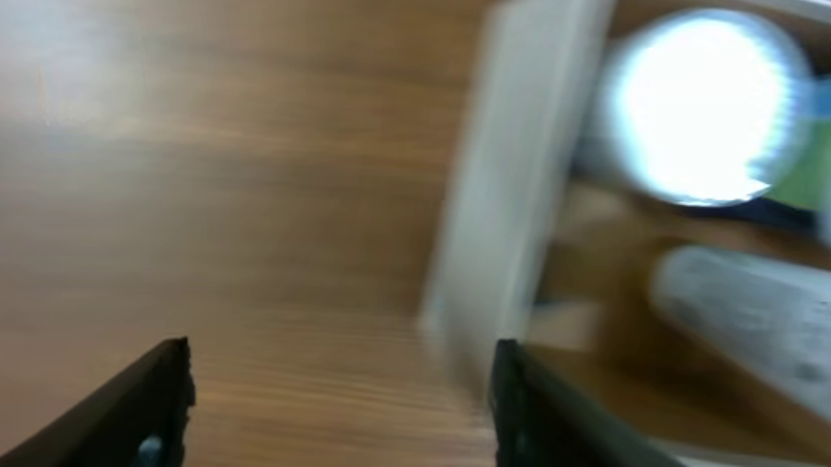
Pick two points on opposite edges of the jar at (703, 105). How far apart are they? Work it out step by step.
Real size ≈ 7.9 cm
Endpoints: (675, 203), (732, 10)
Apparent size = √((732 − 675)² + (203 − 10)²) = 201 px
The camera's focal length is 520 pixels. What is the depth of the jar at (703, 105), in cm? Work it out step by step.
Distance from the camera = focal length × real size ÷ apparent size = 520 × 7.9 ÷ 201 = 20.4 cm
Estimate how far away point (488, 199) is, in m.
0.24
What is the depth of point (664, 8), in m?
0.20
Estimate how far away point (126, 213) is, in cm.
27.6
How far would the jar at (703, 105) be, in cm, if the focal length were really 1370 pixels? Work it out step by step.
Distance from the camera = focal length × real size ÷ apparent size = 1370 × 7.9 ÷ 201 = 53.8 cm
